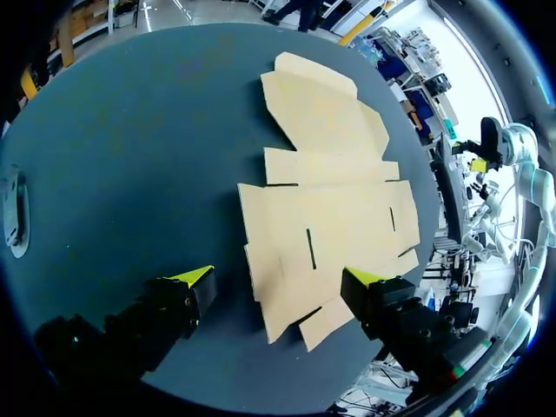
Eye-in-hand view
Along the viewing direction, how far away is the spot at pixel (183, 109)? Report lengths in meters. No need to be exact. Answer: 0.15 m
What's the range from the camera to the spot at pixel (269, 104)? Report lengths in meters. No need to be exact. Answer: 0.18 m
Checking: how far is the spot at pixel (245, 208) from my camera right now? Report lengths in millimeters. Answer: 138 mm
